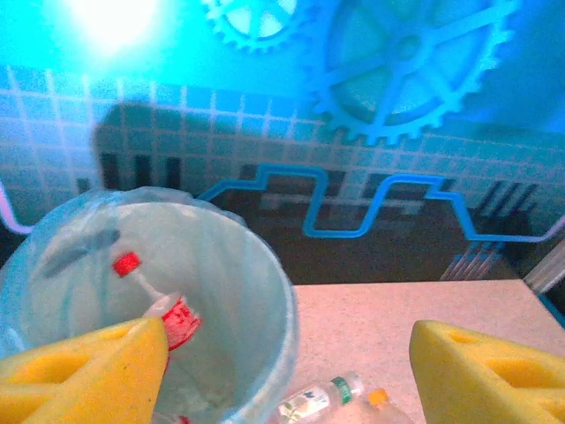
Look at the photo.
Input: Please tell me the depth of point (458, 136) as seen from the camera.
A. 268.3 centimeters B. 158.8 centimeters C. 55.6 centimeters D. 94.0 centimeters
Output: C
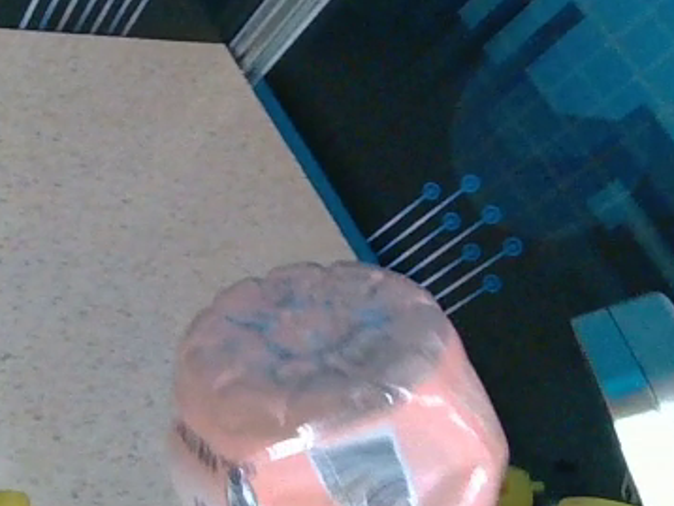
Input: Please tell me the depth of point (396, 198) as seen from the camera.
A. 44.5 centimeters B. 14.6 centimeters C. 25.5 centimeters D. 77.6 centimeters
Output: D
